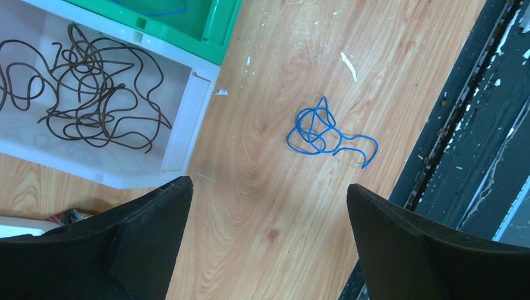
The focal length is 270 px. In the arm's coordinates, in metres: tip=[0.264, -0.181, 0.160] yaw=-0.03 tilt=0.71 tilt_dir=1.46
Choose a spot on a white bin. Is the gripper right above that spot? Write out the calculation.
White bin: at (181, 125)
Where the gripper would land: (261, 146)
Offset right in the image ≈ -0.073 m
Offset up in the image ≈ 0.026 m
Image right, in the arm's axes = (cos(yaw), sin(yaw)) = (cos(-0.03), sin(-0.03)) = (1.000, -0.030)
Image up, in the arm's axes = (-sin(yaw), cos(yaw)) = (0.030, 1.000)
Move = offset right * image right + offset up * image up = -0.073 * (1.000, -0.030) + 0.026 * (0.030, 1.000) = (-0.072, 0.028) m
Goal = tip + move = (0.264, -0.181) + (-0.072, 0.028) = (0.192, -0.153) m
Length of the move = sqrt((-0.072)^2 + 0.028^2) = 0.077 m
Lined up (within 0.02 m)? 0.077 >= 0.02, so no
